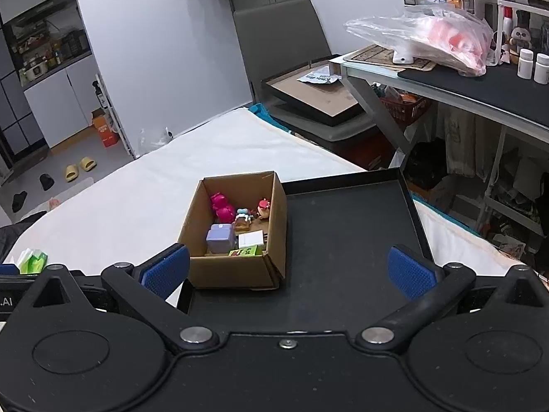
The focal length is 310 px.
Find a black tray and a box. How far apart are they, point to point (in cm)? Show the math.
Black tray: at (346, 222), depth ≈ 55.3 cm
Box: at (263, 271), depth ≈ 43.3 cm
Gap across the image ≈ 15.1 cm
Depth gap = 55.3 - 43.3 = 12.0 cm
Straight-line distance = sqrt(gap across the image^2 + depth gap^2) = sqrt(15.1^2 + 12.0^2) = 19.3 cm
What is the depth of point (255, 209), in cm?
60.4
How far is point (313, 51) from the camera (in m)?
1.20
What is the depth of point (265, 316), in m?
0.43
